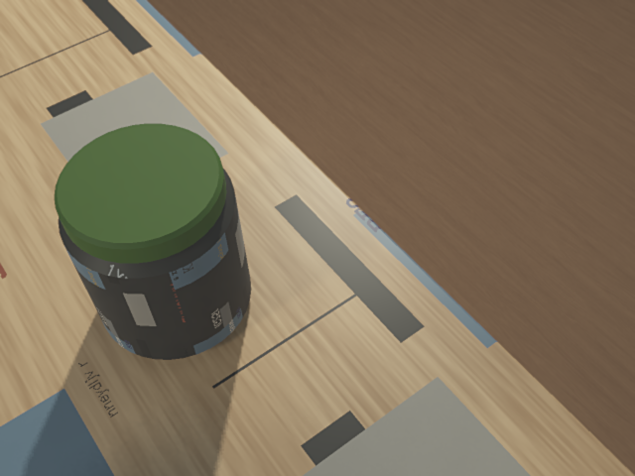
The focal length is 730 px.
farthest of pixel (431, 41) and the jar at pixel (156, 239): Pixel (431, 41)
further back: pixel (136, 138) or pixel (337, 7): Pixel (337, 7)
pixel (101, 50) depth from viewpoint: 59 cm
pixel (220, 235) camera range: 36 cm
depth of pixel (60, 134): 53 cm
pixel (76, 176) distance from viewpoint: 36 cm
